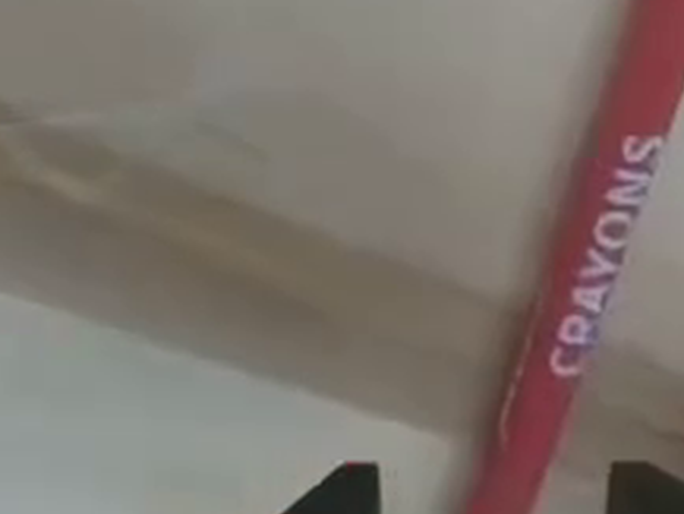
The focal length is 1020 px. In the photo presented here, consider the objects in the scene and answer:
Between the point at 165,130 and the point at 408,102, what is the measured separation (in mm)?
27

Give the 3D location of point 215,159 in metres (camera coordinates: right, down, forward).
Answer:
(-0.014, -0.010, 0.114)

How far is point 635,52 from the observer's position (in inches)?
4.61

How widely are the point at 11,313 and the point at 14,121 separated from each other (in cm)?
2.2

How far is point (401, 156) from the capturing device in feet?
0.386

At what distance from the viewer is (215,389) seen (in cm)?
12.6

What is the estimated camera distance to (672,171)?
12.5cm

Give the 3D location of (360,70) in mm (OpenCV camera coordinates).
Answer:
(2, -20, 113)

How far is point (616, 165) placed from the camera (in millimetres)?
122

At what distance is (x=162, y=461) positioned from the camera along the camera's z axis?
12.8 centimetres

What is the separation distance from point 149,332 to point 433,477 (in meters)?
0.044

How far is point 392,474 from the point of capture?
13.7 centimetres

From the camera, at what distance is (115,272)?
117mm

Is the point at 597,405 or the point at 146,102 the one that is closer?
the point at 146,102

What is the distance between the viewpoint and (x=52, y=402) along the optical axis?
4.80 inches

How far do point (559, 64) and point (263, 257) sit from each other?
40mm

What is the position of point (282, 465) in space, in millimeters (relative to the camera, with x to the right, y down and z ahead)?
(-8, 27, 132)

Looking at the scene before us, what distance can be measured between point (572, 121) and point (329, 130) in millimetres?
29

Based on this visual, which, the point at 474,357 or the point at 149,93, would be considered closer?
the point at 149,93
